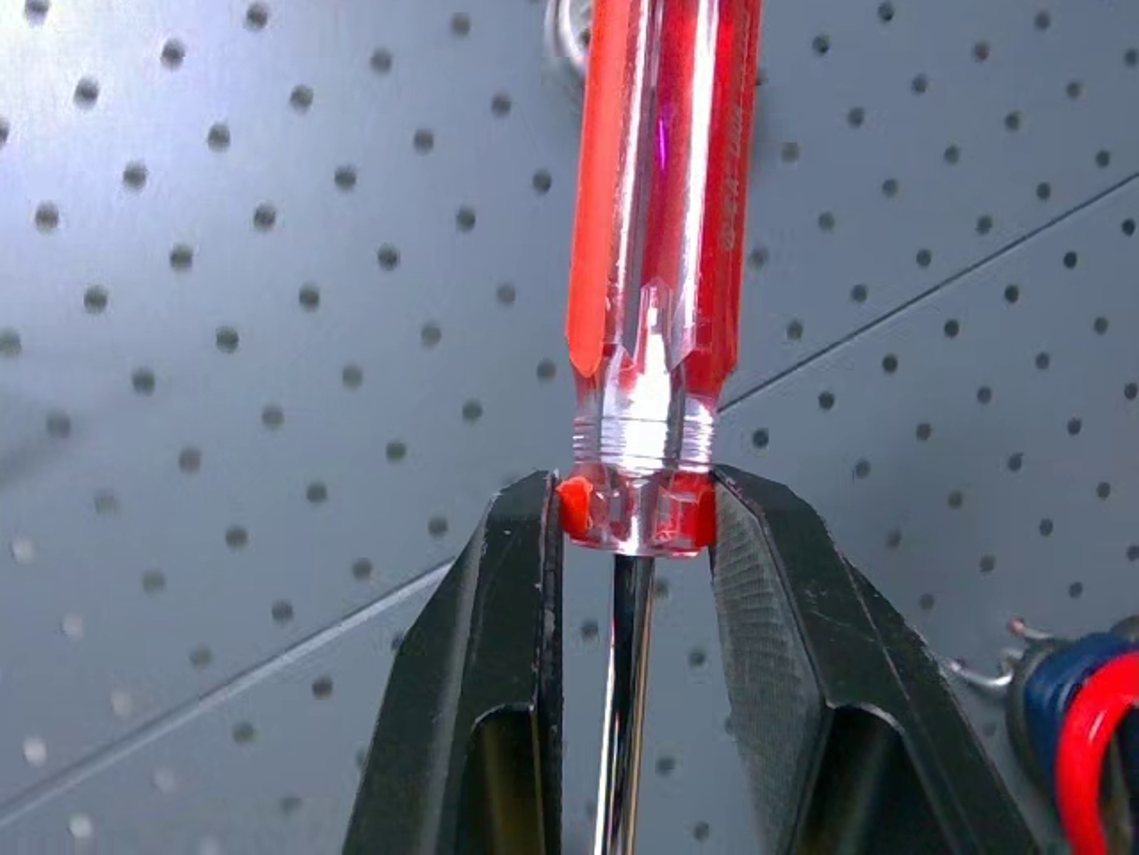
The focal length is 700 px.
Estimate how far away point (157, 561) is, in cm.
20.8
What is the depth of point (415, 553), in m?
0.218
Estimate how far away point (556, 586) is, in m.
0.075
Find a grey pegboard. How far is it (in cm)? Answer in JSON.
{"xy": [287, 218], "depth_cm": 21.2}
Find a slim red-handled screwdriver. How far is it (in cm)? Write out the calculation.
Pixel: (670, 79)
Edges: (576, 420), (712, 429)
Apparent size = √((712 - 576)² + (429 - 420)²) = 136 px
Physical size ≈ 2.0 cm
Depth = focal length · physical size / apparent size = 700 · 2.0 / 136 = 10.3 cm
